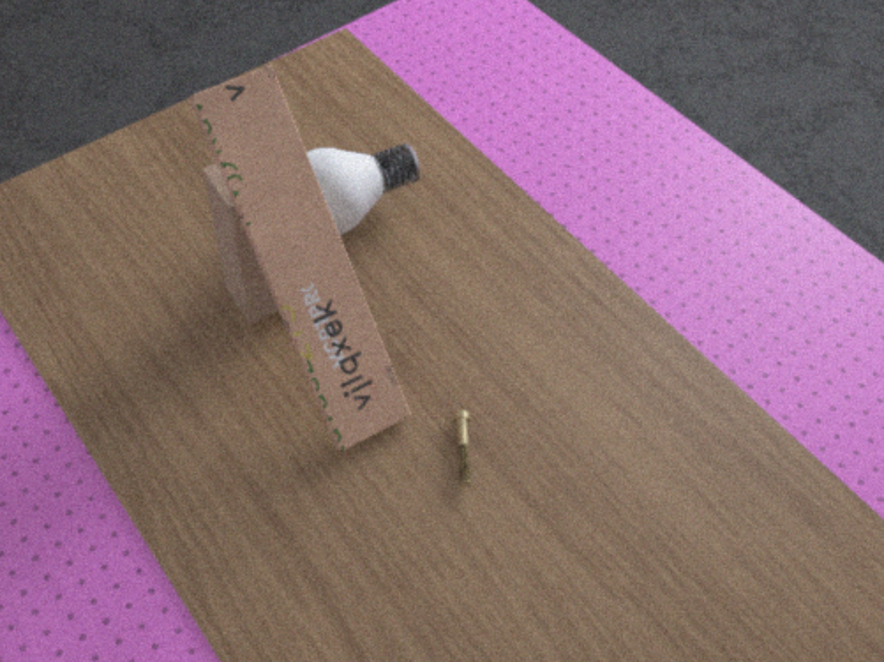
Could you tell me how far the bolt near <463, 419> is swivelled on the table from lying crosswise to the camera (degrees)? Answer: 88
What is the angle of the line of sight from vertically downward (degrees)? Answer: 36
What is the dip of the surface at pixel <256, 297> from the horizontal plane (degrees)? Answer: 90
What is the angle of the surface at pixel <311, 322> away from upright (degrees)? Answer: 44
